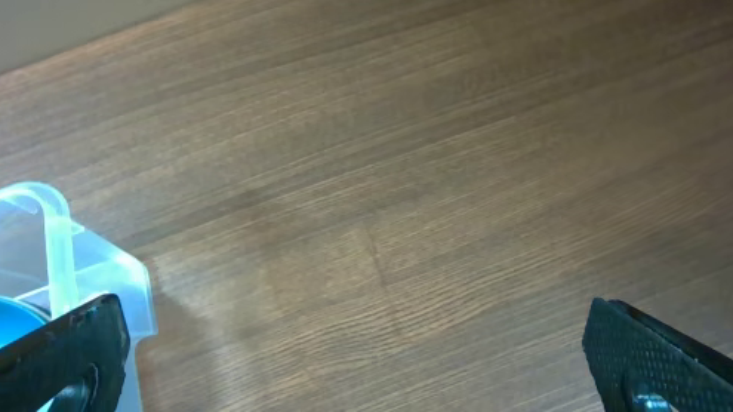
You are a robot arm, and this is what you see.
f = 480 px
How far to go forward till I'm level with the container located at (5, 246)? 0.187 metres
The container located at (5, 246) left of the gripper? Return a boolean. true
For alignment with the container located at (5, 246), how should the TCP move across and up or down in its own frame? 0.243 metres left, then 0.124 metres down
